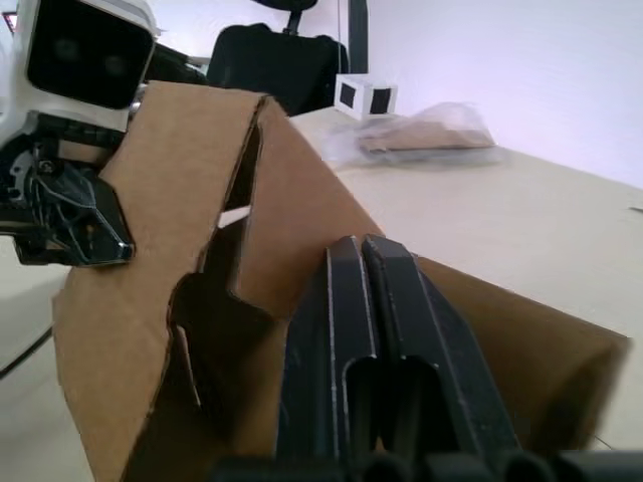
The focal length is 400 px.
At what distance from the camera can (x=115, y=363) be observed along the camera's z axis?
0.334ft

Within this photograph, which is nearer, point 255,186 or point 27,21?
point 255,186

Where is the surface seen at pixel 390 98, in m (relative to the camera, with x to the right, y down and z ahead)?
(0.145, -0.287, 0.815)

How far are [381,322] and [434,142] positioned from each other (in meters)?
0.59

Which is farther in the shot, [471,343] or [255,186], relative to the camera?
[255,186]

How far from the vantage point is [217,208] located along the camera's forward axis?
0.08 metres

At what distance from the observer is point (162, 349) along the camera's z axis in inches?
3.44

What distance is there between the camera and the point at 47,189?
0.445 feet

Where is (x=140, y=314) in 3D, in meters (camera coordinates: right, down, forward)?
(-0.045, 0.019, 0.099)

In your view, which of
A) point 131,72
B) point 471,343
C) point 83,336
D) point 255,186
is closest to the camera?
point 471,343

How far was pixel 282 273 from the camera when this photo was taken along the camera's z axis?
9.5cm

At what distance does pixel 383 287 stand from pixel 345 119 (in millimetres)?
789

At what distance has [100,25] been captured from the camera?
15.8cm

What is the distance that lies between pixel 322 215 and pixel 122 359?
0.06 meters

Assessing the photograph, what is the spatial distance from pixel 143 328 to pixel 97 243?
0.04 m

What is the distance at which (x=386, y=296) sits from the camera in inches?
2.76

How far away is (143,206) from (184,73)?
128 millimetres

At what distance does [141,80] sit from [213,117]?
11.3cm

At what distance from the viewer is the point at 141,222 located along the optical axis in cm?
11.1

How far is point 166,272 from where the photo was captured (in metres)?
0.09

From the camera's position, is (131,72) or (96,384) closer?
(96,384)

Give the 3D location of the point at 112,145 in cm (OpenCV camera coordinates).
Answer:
(-9.0, -4.0, 16.9)

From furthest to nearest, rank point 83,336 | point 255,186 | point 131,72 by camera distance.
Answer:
point 131,72
point 83,336
point 255,186
